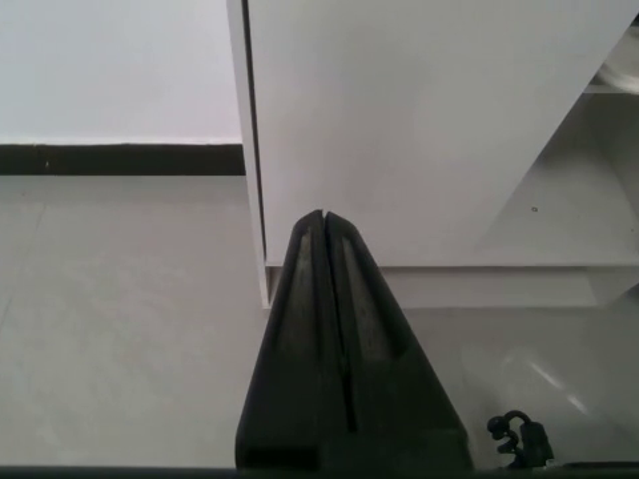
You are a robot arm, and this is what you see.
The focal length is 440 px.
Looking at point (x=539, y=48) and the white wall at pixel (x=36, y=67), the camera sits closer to point (x=539, y=48).
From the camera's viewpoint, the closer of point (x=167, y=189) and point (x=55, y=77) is point (x=55, y=77).
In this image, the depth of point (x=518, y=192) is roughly 484 millimetres.
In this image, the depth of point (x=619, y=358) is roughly 525 millimetres.
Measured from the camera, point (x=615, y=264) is 446 millimetres away.
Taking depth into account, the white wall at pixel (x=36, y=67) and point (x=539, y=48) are 508 millimetres apart.
